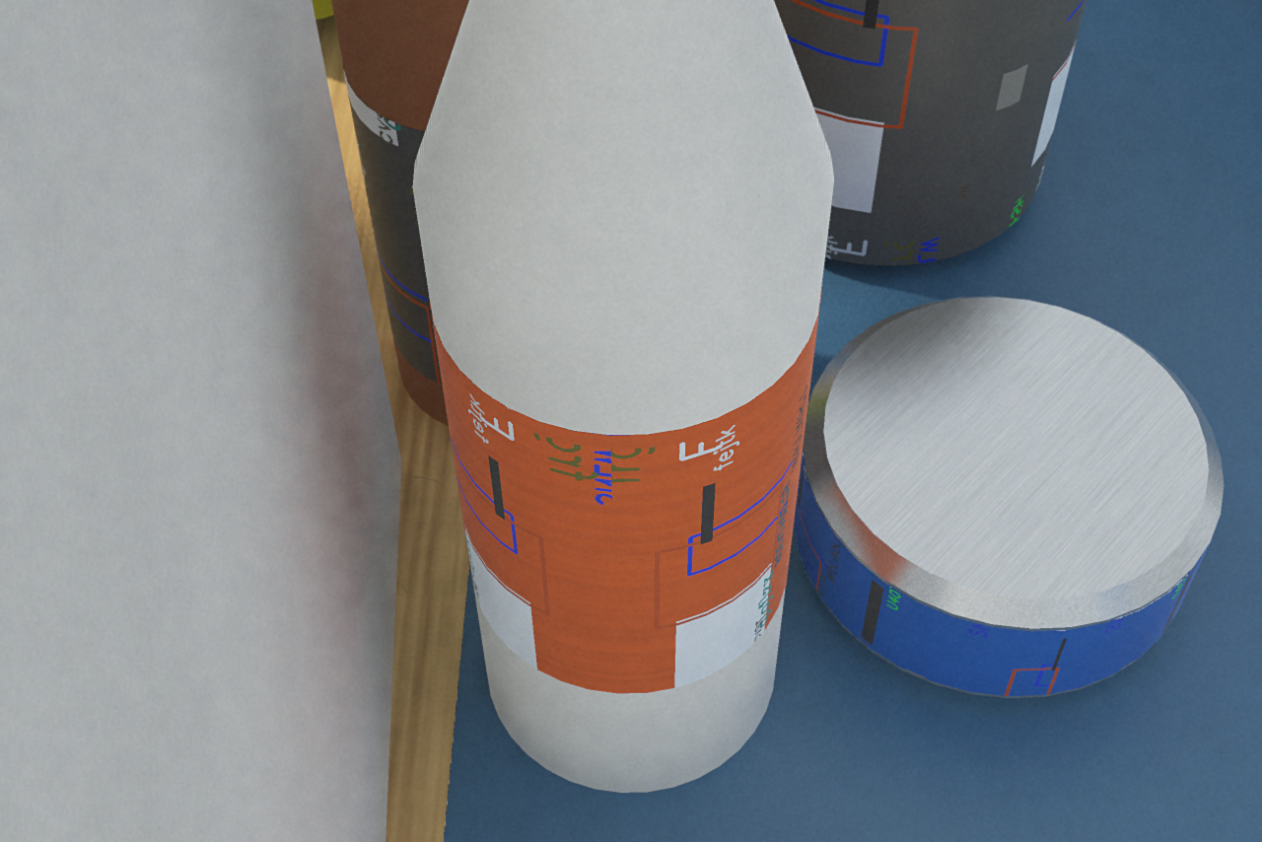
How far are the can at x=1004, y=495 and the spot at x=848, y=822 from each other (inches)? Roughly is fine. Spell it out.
three inches

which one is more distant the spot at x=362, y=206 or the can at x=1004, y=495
the spot at x=362, y=206

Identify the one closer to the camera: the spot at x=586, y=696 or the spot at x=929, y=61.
the spot at x=586, y=696

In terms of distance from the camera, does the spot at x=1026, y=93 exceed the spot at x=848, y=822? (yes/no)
yes

